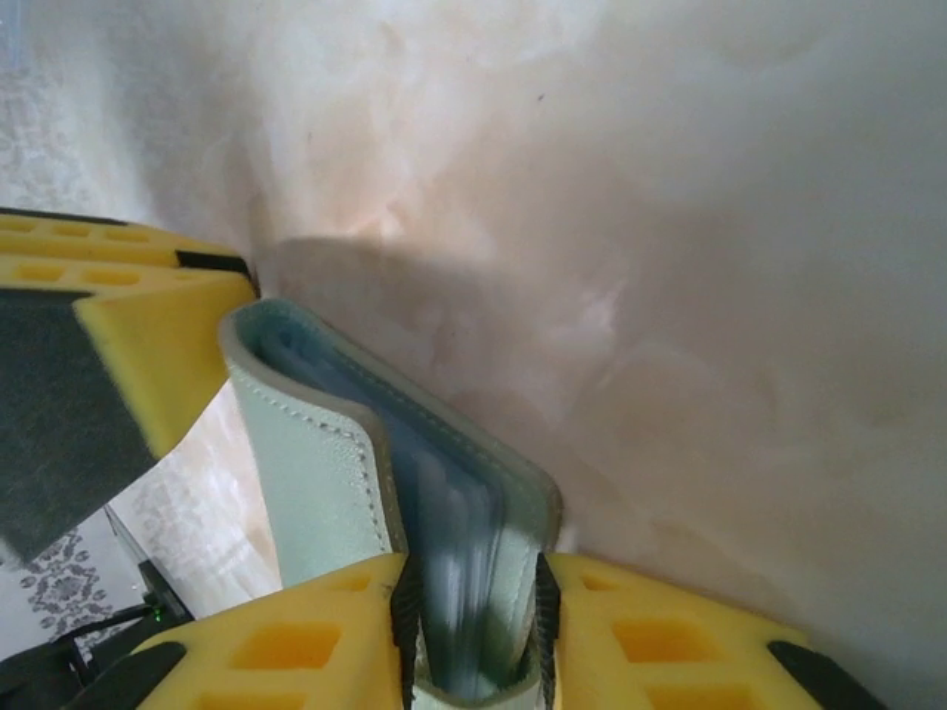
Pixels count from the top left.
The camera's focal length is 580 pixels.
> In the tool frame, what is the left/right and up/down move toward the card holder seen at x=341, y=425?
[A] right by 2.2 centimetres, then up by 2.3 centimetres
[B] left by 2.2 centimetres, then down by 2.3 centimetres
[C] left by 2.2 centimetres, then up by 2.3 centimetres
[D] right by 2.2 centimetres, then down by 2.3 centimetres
C
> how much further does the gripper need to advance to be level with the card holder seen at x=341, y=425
1.1 centimetres
